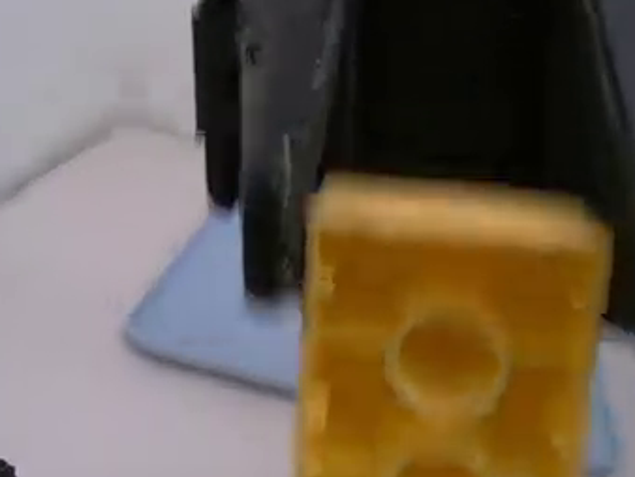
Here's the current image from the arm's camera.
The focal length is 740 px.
**Depth reading at the surface at (309, 70)?**
Somewhere near 3.4 inches.

**Please tell me the depth of the surface at (536, 128) as seen from the camera.**
Roughly 5.5 inches from the viewpoint.

**From this vantage point, how far off is the surface at (408, 128)?**
Estimated at 5.7 inches.

**Give me the depth of the surface at (487, 265).**
About 2.9 inches from the camera.

**Guess how far the surface at (34, 457) is from the lens.**
The camera is 17.0 inches from the surface at (34, 457).

**Is the surface at (325, 446) or the surface at (181, 444) the nearer one?**
It looks like the surface at (325, 446) is nearer.

**What is the Euclidean distance between the surface at (408, 128) and the surface at (487, 265)?**
roughly 2.9 inches

**If you stretched a string from the surface at (34, 457) straight to the surface at (325, 446), how long would it be?**
I'd say 15.7 inches.

